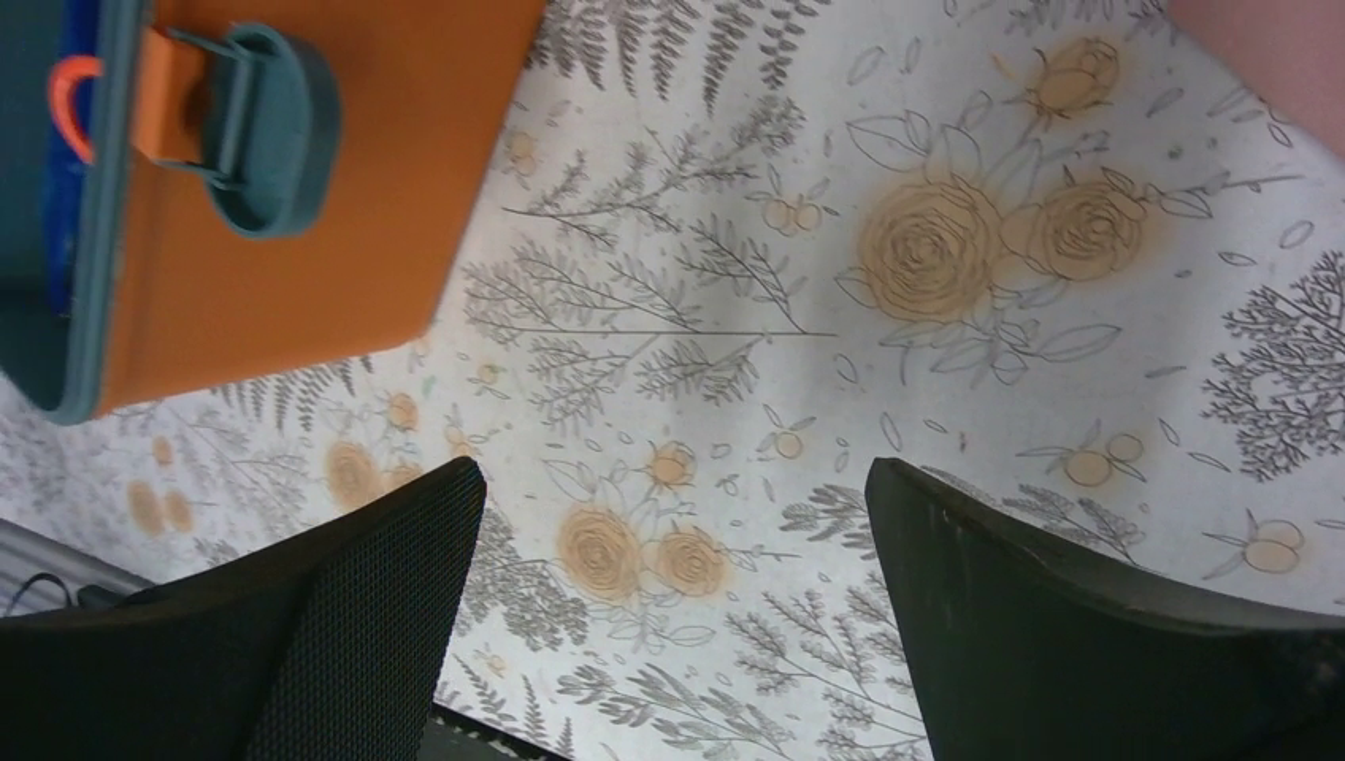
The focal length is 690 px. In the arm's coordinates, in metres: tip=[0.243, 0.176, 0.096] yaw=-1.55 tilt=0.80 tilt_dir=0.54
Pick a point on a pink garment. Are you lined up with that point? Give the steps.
Pink garment: pixel (1277, 38)
Spot straight below the gripper: (803, 392)
Offset right in the picture ≈ 0.112 m
Offset up in the picture ≈ 0.095 m
Picture right, in the arm's axes = (cos(yaw), sin(yaw)) = (cos(-1.55), sin(-1.55)) = (0.021, -1.000)
Picture up, in the arm's axes = (-sin(yaw), cos(yaw)) = (1.000, 0.021)
Move = offset right × picture right + offset up × picture up = 0.112 × (0.021, -1.000) + 0.095 × (1.000, 0.021) = (0.097, -0.110) m
Target = tip + move = (0.243, 0.176) + (0.097, -0.110) = (0.340, 0.066) m
Length of the move = √(0.097² + (-0.110)²) = 0.147 m
Lined up (within 0.02 m)? 0.147 ≥ 0.02, so no
